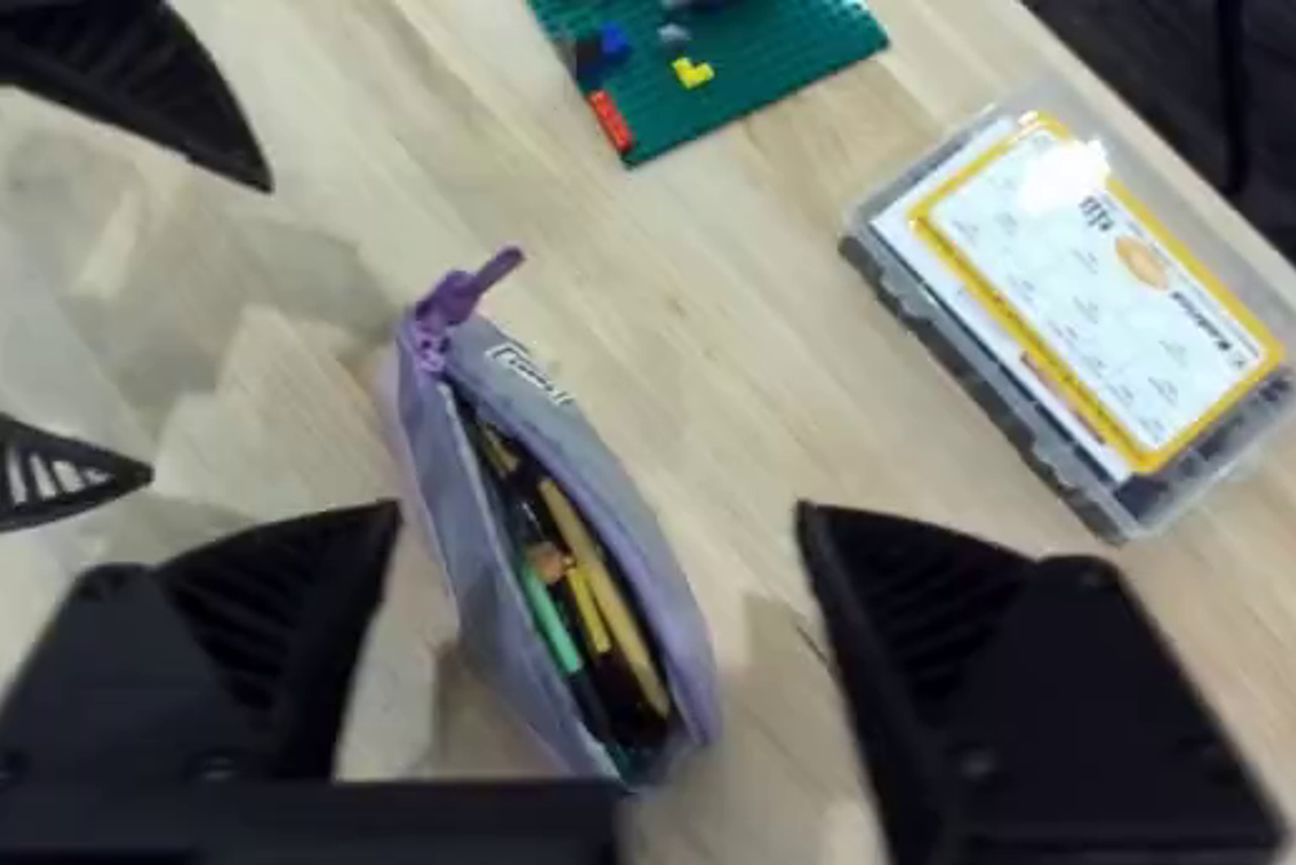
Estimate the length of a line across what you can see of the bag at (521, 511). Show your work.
Real span ≈ 20.5 cm
Endpoints: (417, 308), (658, 778)
Span in the image = √((658 − 417)² + (778 − 308)²) = 528 px
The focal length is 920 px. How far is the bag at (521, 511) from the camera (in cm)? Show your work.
Distance = focal length × real span ÷ span in the image = 920 × 20.5 ÷ 528 = 35.7 cm
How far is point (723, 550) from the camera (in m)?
0.424
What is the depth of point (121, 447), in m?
0.433
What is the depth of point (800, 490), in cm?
43.2
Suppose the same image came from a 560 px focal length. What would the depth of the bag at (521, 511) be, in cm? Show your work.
Distance = focal length × real span ÷ span in the image = 560 × 20.5 ÷ 528 = 21.7 cm
